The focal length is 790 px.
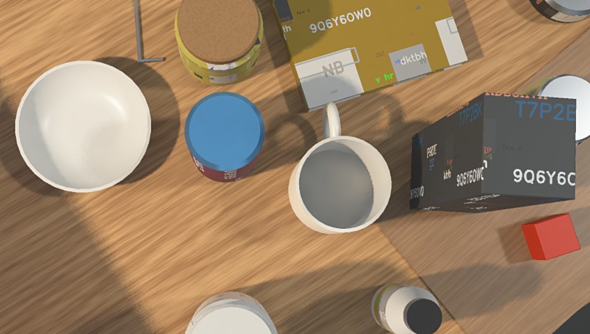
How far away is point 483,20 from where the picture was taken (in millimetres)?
798

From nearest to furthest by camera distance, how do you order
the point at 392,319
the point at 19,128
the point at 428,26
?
the point at 392,319 → the point at 19,128 → the point at 428,26

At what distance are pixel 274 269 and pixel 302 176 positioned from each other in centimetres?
9.4

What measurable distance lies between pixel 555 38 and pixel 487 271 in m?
0.25

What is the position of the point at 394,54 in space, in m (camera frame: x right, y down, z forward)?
(0.097, -0.109, 0.765)

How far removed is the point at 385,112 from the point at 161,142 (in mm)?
223

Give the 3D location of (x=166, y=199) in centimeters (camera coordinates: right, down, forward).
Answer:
(-12.3, 3.1, 75.3)

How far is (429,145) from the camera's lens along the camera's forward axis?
2.312 ft

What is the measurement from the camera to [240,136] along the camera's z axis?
2.107ft

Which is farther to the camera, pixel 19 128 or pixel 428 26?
pixel 428 26

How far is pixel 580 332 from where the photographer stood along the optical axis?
1.67 m

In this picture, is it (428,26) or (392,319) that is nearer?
(392,319)

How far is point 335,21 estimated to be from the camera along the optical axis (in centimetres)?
76.3

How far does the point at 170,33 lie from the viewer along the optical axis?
0.77 m

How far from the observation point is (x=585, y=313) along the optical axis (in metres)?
1.68

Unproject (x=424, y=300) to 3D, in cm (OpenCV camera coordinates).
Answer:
(10.7, 11.0, 64.7)

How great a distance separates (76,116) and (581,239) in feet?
1.67

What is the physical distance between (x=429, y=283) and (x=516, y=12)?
11.43 inches

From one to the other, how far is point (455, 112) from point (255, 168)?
219 millimetres

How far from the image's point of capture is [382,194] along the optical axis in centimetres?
71.2

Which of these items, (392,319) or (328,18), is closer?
(392,319)

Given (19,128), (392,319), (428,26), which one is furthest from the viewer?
(428,26)

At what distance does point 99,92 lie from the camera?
0.75 m
